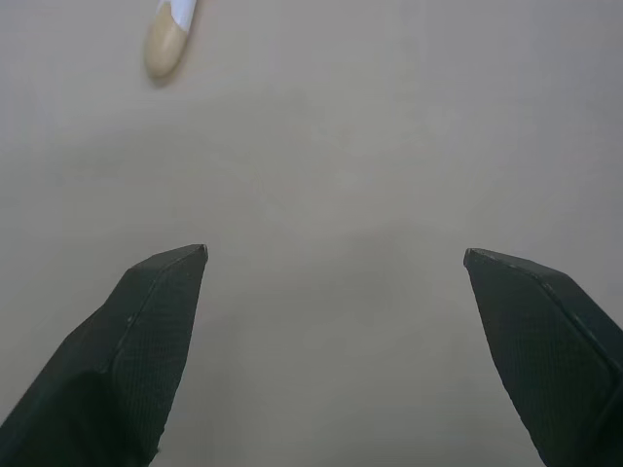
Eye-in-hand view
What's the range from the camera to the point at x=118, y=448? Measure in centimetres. About 6.1 cm.
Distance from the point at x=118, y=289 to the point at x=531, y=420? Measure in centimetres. Just about 8.0 cm.
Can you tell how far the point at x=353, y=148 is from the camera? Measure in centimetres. The camera is 15.2 cm from the point at x=353, y=148.
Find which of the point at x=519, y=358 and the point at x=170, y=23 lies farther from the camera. My answer is the point at x=170, y=23.
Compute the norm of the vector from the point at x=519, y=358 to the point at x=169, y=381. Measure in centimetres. Approximately 6.9 cm.
